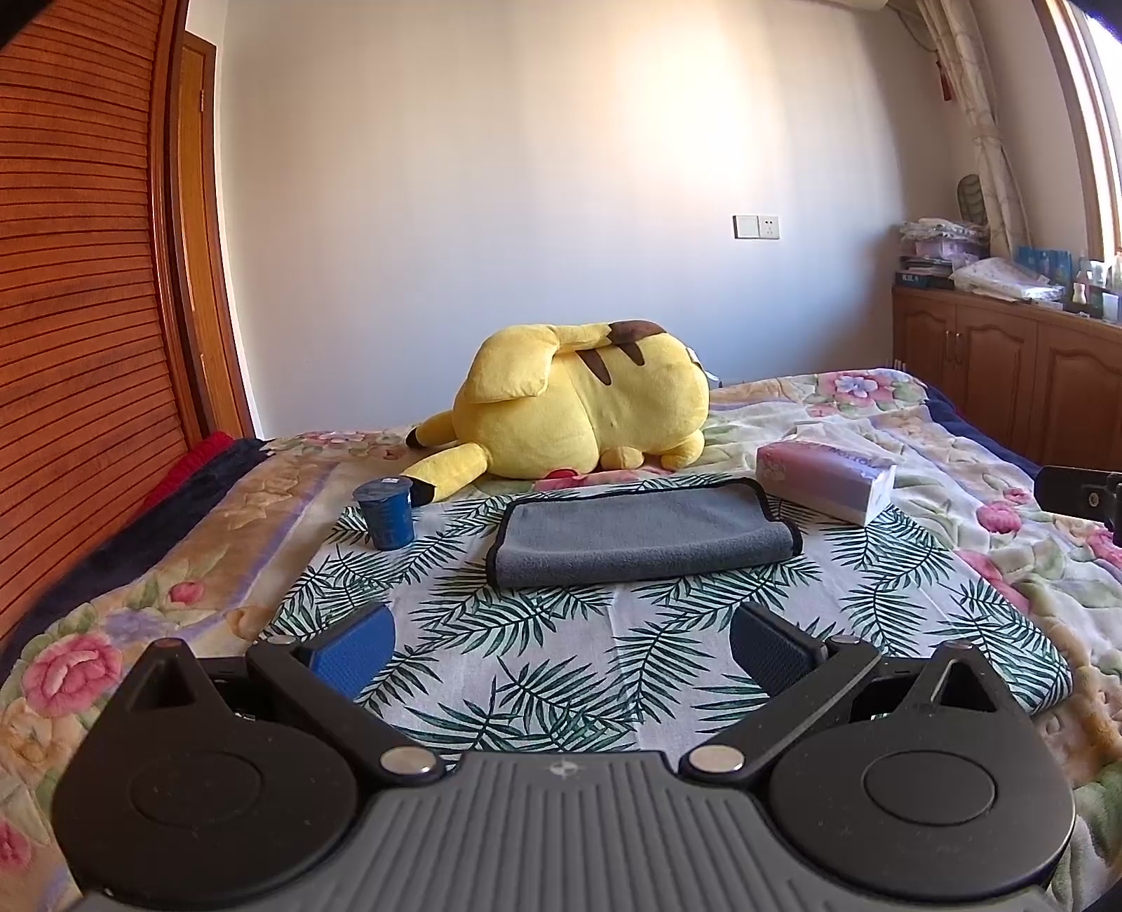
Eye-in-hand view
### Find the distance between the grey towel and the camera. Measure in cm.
I'd say 51 cm.

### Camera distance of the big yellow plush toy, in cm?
Close to 73 cm.

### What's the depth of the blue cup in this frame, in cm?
Close to 54 cm.

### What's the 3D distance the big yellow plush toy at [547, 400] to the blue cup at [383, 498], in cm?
Somewhere around 29 cm.

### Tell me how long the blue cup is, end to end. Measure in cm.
Looks like 8 cm.

